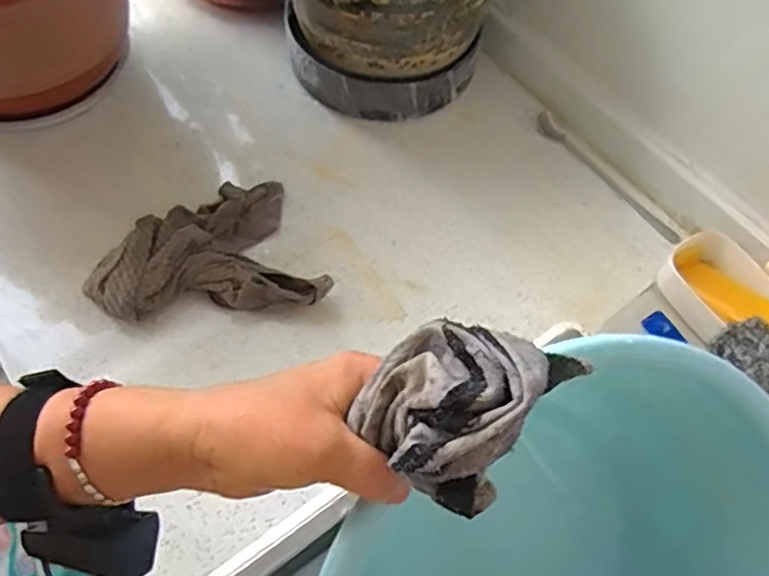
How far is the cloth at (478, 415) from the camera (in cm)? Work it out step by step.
Edges: (524, 337), (412, 485)
Physical size ≈ 7.7 cm
Size in the image = √((524 − 412)² + (485 − 337)²) = 186 px
Focal length ≈ 640 px
Depth = focal length × physical size / size in the image = 640 × 7.7 / 186 = 26.5 cm
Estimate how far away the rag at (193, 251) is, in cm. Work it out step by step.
Edges: (88, 298), (328, 275)
Physical size ≈ 21.8 cm
Size in the image = √((328 − 88)² + (298 − 275)²) = 241 px
Depth = focal length × physical size / size in the image = 640 × 21.8 / 241 = 57.9 cm
